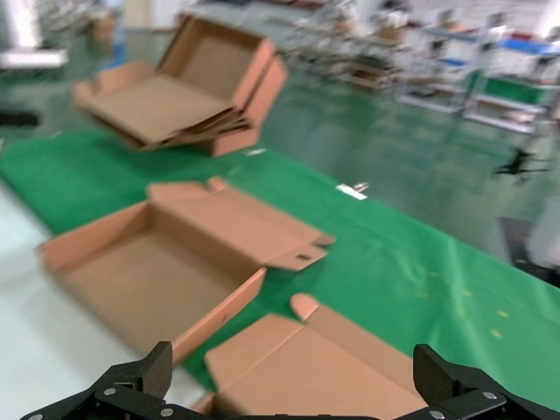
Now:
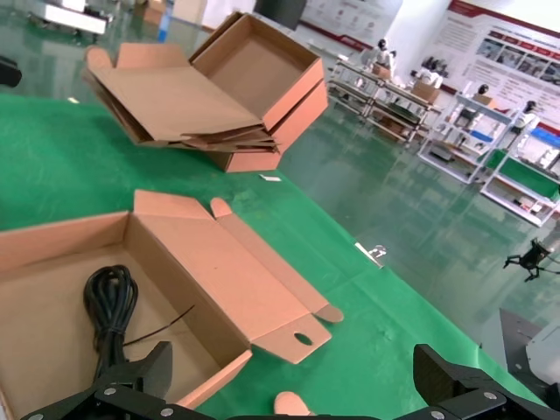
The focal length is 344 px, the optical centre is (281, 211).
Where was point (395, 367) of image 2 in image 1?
[384, 265]
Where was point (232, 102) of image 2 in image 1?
[203, 96]
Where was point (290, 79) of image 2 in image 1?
[245, 62]
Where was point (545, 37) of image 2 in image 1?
out of view
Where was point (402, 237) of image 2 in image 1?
[398, 179]
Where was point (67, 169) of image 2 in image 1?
[89, 185]
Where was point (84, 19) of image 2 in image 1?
[44, 55]
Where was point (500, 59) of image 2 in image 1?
out of view
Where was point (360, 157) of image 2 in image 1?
[343, 116]
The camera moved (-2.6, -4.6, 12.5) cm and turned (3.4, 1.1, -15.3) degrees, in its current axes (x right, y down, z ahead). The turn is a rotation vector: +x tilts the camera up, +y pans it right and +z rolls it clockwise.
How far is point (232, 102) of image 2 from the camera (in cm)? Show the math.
Match in image 1: (203, 96)
Lens distortion: small
Without the rotation = (203, 96) rotated by (-3.4, -1.1, 15.3) degrees = (228, 101)
Shift in x = 228 - 232 = -4 px, too small to triangulate
Depth: about 69.0 cm
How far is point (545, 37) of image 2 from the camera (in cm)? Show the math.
Match in image 1: out of view, so can't triangulate
Depth: about 426.6 cm
